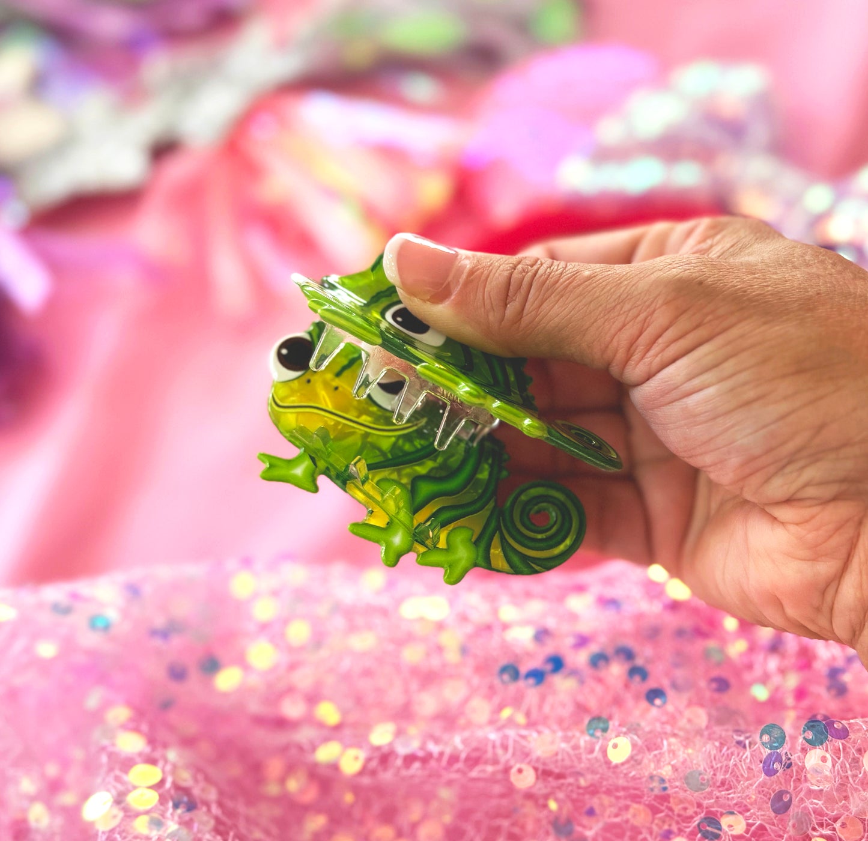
Determine the length of the chameleon hair clip at [418, 434]. Measure in metres. 0.088
